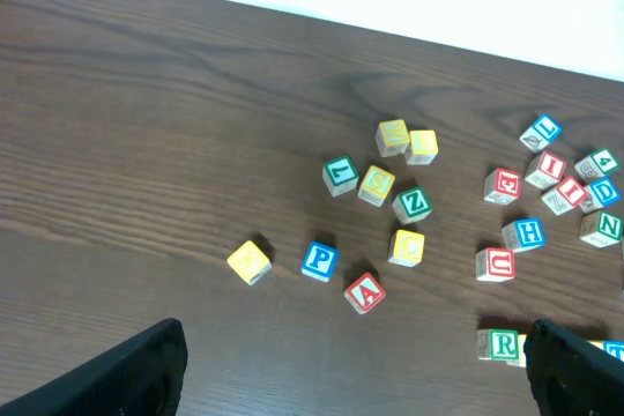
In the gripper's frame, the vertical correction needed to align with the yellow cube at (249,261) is 136 mm down.
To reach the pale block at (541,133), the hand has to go right.
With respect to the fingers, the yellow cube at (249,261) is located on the left.
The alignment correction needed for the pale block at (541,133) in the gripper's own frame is 229 mm right and 46 mm down.
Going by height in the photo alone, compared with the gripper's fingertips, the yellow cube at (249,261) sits higher.
